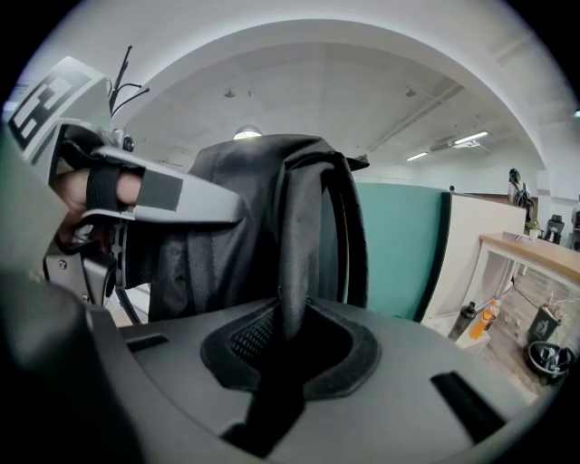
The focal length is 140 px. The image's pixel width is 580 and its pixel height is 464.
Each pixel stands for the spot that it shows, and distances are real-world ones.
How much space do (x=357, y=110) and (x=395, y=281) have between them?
4.216 meters

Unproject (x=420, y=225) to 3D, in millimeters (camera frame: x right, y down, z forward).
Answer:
(571, -26, 487)

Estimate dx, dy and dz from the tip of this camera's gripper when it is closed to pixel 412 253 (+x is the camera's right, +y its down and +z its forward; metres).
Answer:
(0.559, 0.051, 0.409)

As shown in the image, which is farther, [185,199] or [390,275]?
[390,275]

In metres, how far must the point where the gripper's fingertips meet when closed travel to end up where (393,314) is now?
0.845

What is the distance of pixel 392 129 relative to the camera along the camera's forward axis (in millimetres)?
3191

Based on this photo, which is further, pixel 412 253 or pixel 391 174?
pixel 391 174

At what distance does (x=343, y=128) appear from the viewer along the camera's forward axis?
138.82 inches

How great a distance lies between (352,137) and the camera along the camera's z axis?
393.3cm

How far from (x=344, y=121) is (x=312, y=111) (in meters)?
1.074

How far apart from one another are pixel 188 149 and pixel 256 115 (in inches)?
92.11

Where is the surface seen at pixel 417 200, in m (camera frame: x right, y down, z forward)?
(0.532, -0.130, 0.467)

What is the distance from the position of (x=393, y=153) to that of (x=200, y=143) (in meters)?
6.931

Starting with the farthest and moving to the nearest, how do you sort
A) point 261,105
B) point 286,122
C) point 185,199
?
point 286,122 > point 261,105 > point 185,199

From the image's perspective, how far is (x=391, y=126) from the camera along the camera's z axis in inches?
121.76

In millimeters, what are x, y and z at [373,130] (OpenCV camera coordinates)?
(2569, -3218, 3467)

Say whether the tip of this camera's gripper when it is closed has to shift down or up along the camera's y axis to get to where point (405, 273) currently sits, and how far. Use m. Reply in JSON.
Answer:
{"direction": "down", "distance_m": 0.151}

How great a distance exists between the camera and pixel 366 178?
469.6 cm

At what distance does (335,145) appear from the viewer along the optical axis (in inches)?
174.51

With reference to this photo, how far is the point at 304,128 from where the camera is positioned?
356.3 centimetres

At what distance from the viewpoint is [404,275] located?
1.774ft

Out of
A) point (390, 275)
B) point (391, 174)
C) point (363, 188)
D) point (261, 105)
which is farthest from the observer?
point (391, 174)

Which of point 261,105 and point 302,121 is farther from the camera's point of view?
point 302,121

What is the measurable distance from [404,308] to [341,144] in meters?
5.307

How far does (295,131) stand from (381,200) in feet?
14.320

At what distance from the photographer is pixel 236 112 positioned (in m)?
2.576

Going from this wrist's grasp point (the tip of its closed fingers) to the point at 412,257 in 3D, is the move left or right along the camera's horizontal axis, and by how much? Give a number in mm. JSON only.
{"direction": "right", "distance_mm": 566}
